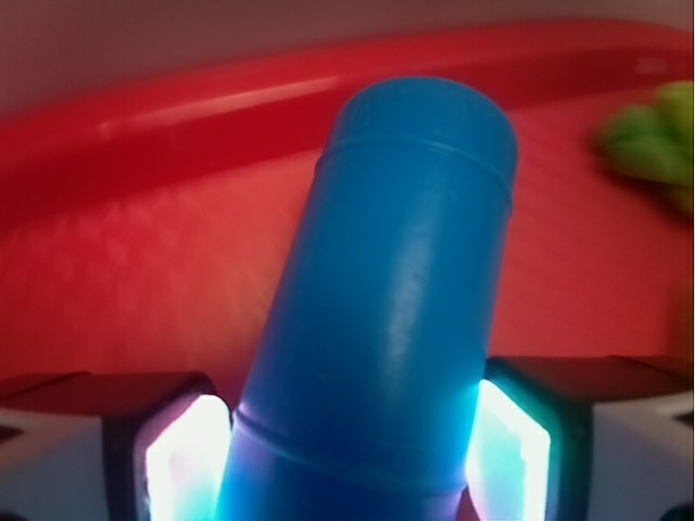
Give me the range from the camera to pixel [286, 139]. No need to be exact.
Around 4 inches.
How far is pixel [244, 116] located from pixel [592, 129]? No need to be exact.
I get 5 inches.
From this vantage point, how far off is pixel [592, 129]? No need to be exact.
Maybe 5 inches.
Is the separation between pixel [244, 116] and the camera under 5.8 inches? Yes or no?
Yes
